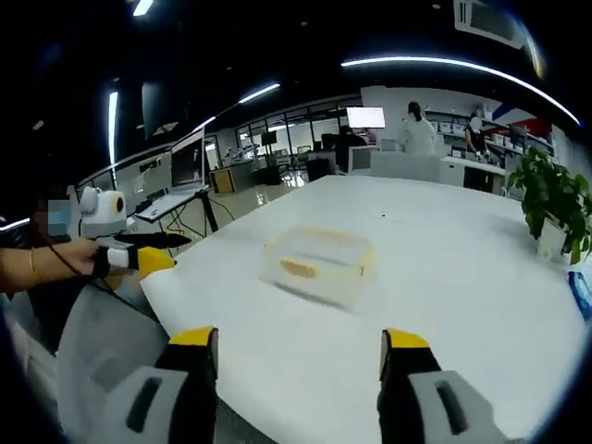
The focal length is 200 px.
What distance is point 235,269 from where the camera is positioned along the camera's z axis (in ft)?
1.37

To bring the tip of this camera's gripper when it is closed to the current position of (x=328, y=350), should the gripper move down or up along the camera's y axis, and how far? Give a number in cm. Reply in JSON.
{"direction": "down", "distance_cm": 9.4}

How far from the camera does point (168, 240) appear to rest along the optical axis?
0.26 metres

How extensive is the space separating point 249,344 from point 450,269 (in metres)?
0.39

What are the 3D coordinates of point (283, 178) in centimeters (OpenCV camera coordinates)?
(-33.8, -141.2, 466.5)

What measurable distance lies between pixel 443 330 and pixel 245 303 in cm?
32.4

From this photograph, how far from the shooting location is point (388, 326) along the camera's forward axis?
0.755 ft

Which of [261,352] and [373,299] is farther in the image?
[373,299]

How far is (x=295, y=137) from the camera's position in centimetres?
483.8

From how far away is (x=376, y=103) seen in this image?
3.68m

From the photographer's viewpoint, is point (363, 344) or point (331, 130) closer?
point (363, 344)

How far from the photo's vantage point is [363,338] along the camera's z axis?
22.4 centimetres

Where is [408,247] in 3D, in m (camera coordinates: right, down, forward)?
(0.252, 0.028, 0.388)

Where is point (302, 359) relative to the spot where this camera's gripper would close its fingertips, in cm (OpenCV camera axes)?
(-0.4, 10.4, 8.4)

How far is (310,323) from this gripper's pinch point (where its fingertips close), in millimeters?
156

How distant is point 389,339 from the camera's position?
8.0 cm

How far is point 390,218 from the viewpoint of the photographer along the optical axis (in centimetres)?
53.2

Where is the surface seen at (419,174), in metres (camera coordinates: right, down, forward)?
(0.709, -0.352, 0.923)

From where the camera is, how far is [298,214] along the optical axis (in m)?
0.67

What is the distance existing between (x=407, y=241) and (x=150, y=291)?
64.5cm

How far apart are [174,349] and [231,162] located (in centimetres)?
511.6

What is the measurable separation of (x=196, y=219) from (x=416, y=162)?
124.46 inches

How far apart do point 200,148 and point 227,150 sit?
491.1 cm

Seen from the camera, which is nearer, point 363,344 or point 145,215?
point 363,344

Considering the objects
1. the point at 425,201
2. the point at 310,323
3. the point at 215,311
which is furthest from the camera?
the point at 425,201

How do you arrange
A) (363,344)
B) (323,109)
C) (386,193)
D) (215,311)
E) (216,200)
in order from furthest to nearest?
(323,109) → (216,200) → (386,193) → (215,311) → (363,344)

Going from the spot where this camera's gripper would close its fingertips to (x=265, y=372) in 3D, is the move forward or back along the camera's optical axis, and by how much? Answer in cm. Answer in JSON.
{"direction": "forward", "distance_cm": 7.1}
